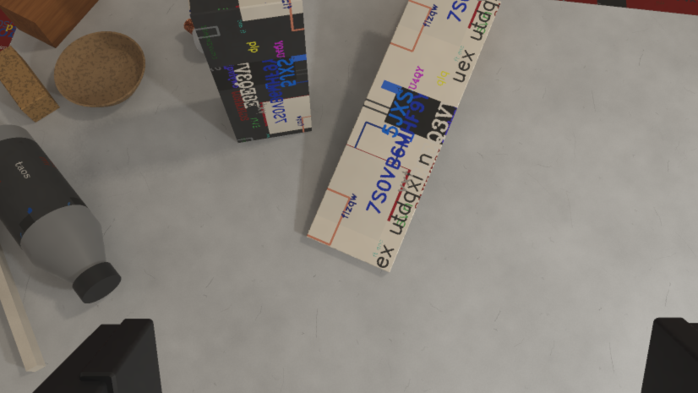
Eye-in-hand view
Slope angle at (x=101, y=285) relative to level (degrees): 89°
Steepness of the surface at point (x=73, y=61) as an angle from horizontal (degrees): 58°
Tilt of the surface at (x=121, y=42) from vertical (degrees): 30°
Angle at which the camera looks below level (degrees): 70°
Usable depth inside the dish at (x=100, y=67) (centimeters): 1.3 cm
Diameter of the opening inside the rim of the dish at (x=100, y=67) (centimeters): 7.5 cm
